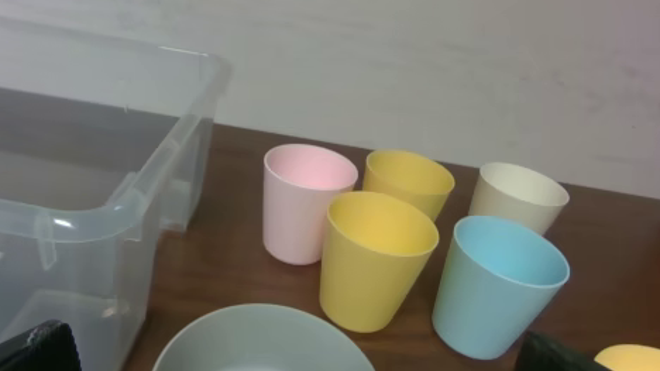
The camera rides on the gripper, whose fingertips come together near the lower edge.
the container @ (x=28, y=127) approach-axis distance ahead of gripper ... 35 cm.
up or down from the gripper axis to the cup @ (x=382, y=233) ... Down.
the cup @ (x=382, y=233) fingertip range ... 26 cm.
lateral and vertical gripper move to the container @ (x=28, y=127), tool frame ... Left 25 cm and down 5 cm.
